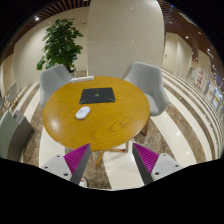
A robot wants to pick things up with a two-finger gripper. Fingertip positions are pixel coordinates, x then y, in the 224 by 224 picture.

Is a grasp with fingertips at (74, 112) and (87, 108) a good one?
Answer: No

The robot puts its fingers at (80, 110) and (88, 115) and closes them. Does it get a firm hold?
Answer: Yes

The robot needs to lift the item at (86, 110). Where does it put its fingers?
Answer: [[76, 118], [90, 113]]

